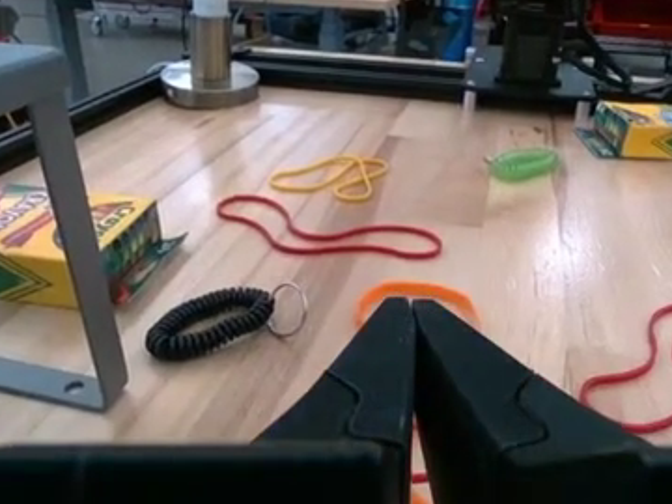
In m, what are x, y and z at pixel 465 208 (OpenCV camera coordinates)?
(0.086, -0.029, 0.396)

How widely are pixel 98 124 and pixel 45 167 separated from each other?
0.378 metres

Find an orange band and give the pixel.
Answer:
(413,292)

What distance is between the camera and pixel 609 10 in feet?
11.380

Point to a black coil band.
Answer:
(210, 325)

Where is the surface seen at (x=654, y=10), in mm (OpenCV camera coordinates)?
(1848, -1403, 3365)

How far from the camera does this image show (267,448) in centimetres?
3.7

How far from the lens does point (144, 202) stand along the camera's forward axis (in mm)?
340

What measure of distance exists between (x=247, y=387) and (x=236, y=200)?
0.180 m

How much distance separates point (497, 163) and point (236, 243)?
0.691 feet

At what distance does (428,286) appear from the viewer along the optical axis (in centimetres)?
31.2

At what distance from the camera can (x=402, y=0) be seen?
1.810 meters

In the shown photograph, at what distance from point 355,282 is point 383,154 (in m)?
0.187

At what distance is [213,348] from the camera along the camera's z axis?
268 millimetres

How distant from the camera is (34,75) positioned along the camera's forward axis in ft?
0.565

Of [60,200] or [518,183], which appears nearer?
[60,200]

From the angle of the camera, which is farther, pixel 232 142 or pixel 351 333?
pixel 232 142

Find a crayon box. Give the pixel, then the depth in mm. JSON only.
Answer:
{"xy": [32, 243], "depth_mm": 298}

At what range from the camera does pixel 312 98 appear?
0.614m

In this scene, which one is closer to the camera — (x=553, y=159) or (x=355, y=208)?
(x=355, y=208)
